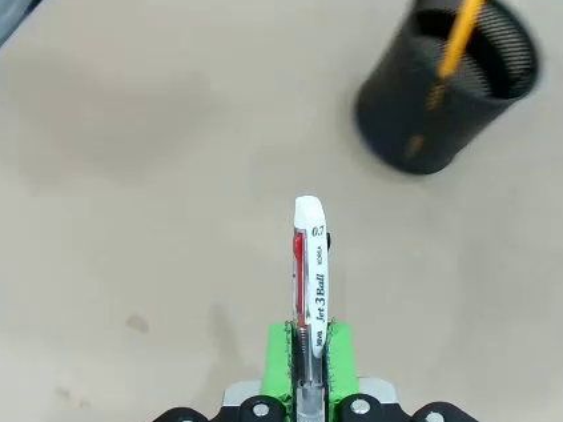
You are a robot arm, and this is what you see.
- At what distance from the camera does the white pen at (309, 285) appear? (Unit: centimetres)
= 13.0
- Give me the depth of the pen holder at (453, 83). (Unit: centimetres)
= 22.0
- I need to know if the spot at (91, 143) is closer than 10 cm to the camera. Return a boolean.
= false
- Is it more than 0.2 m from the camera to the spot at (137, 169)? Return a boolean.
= true
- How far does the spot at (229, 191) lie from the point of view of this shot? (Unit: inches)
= 11.1
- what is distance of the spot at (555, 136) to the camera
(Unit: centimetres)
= 33.5
